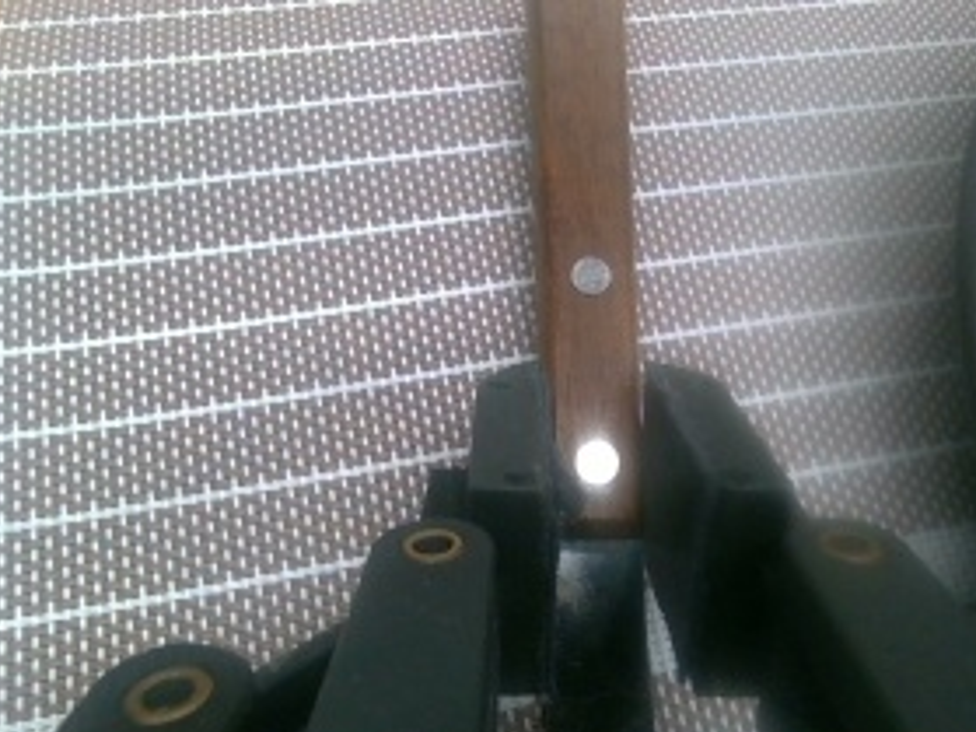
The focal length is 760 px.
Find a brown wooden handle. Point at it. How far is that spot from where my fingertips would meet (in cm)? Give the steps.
Where the fingertips would meet: at (586, 464), depth ≈ 11.2 cm
Brown wooden handle: at (582, 124), depth ≈ 10.6 cm
Ahead = object depth − fingertip depth = 10.6 − 11.2 = -0.6 cm
Right of the fingertips ≈ -0.1 cm
Down from the fingertips ≈ -4.8 cm
Total distance = √(ahead² + right² + down²) = √((-0.6)² + (-0.1)² + (-4.8)²) = 4.8 cm
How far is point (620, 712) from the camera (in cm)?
8.5
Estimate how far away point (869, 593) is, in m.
0.07
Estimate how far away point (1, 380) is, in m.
0.10
